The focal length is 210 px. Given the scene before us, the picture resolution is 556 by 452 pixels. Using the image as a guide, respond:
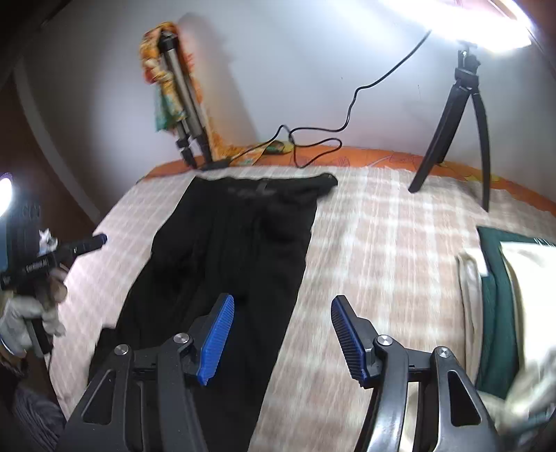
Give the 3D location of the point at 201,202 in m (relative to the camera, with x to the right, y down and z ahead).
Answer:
(-0.118, -0.056, 0.307)

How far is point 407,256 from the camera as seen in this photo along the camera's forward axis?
19.3 cm

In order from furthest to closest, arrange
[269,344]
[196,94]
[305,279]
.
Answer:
[196,94]
[305,279]
[269,344]

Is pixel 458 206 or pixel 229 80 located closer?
pixel 458 206

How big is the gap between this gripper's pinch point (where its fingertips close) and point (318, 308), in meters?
0.064

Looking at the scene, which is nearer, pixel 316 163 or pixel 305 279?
pixel 305 279

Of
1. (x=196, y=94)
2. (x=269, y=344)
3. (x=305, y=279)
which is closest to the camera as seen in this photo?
(x=269, y=344)

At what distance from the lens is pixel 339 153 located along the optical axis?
13.18 inches

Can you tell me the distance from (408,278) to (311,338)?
10.9cm

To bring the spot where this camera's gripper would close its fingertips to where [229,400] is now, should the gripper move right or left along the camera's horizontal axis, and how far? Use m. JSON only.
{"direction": "left", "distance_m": 0.044}

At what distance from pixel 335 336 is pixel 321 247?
0.314ft

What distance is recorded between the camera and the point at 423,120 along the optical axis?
9.81 inches

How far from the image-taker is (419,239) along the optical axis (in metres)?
0.202

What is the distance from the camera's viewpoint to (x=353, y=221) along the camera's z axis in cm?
23.9

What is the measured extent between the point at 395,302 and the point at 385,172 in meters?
0.201

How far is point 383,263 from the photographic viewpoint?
0.195 metres

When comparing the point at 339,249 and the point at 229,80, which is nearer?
the point at 339,249

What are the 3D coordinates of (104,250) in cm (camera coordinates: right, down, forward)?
(-37.1, 2.3, 34.2)

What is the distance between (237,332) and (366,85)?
0.372 m

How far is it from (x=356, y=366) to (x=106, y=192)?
1360 millimetres

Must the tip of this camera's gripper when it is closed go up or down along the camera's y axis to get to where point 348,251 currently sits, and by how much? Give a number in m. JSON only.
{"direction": "up", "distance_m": 0.025}

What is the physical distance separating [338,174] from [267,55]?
235 mm

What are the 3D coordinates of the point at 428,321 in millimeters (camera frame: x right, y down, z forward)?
(133, 72, 147)

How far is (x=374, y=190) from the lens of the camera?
0.867ft

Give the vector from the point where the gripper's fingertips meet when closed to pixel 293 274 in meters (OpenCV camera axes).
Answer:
(0.012, -0.004, 0.075)

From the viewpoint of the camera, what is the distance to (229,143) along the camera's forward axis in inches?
16.81

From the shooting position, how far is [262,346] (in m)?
0.167
